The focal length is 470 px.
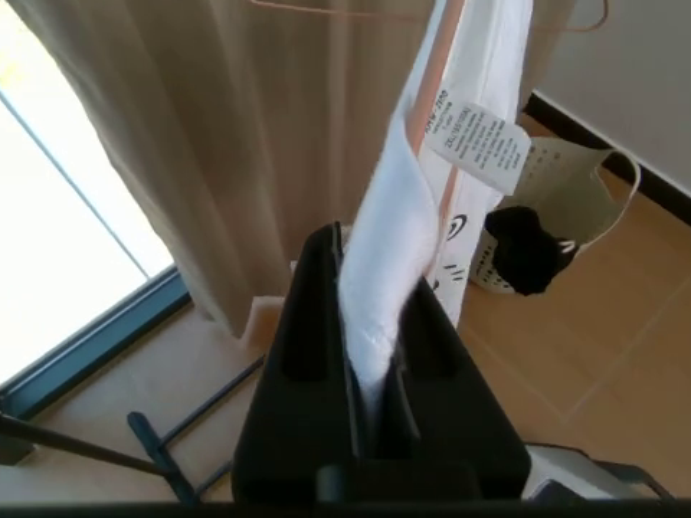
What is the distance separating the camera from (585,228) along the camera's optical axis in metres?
1.375

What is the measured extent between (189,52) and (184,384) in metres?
0.970

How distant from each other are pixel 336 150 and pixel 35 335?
3.180 feet

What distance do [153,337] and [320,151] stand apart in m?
0.787

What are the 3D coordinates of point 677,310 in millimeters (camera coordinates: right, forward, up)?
(948, 1399, -147)

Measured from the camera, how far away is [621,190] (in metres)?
1.640

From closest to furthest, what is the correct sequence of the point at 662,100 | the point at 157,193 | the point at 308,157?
the point at 157,193 < the point at 308,157 < the point at 662,100

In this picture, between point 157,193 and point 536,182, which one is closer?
point 157,193

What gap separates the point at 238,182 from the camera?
88.8cm

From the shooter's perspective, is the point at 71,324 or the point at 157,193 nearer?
the point at 157,193

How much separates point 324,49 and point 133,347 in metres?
1.035

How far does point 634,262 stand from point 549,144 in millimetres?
473

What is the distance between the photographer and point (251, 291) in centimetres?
130.8

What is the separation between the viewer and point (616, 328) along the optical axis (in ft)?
4.493

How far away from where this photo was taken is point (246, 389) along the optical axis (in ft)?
4.305

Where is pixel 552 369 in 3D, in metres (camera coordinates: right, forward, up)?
(0.559, 1.311, -0.300)

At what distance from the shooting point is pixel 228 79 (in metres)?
0.669

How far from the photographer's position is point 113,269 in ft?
4.426

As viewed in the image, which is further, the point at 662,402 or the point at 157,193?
the point at 662,402

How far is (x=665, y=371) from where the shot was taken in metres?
1.308

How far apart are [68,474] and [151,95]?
3.476 ft

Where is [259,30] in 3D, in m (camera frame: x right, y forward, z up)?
(-0.129, 0.707, 0.345)

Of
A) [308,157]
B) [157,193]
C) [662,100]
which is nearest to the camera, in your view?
[157,193]
